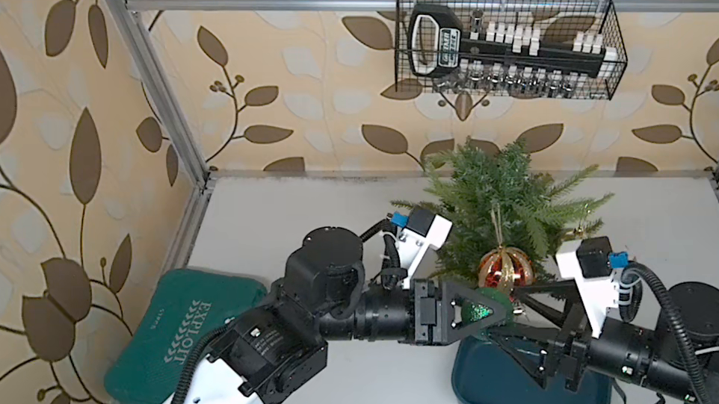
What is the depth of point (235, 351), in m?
0.490
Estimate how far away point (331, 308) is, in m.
0.514
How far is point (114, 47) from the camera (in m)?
0.968
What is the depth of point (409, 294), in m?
0.567
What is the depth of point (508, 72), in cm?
88.9
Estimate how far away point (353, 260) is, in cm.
49.5
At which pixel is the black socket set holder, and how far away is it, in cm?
(510, 56), 85.1 cm
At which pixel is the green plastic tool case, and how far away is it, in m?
(184, 308), 0.964 m
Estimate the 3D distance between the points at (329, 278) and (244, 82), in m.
0.739
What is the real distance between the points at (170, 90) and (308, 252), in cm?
79.2
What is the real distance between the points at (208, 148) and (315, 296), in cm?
85.6
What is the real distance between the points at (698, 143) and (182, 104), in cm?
110.3
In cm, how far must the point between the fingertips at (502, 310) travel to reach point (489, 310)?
3.8
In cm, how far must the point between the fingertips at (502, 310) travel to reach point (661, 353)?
17.1
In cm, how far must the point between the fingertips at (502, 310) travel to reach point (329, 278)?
21.0
